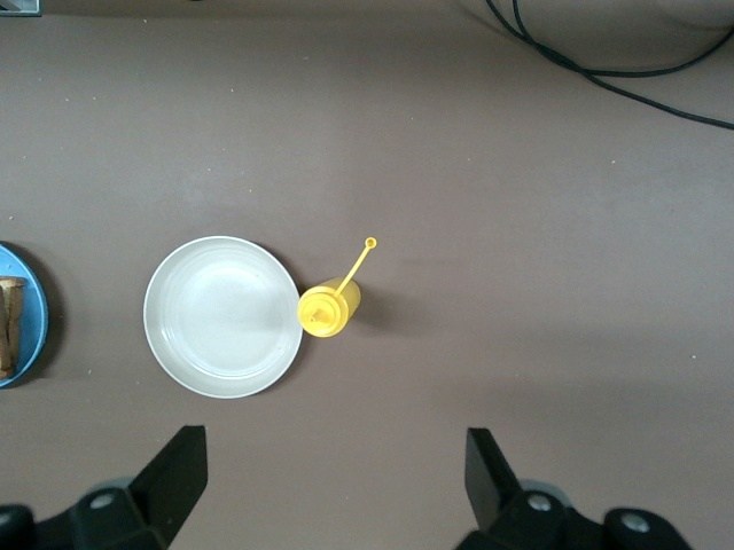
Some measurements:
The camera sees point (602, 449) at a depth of twenty-one inches.
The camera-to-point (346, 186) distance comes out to twenty-one inches.
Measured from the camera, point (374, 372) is twenty-two inches away.
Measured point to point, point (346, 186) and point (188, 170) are eight inches apart.
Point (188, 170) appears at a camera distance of twenty-two inches.
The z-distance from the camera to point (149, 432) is twenty-three inches.
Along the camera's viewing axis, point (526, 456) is twenty-one inches out.
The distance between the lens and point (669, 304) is twenty inches.
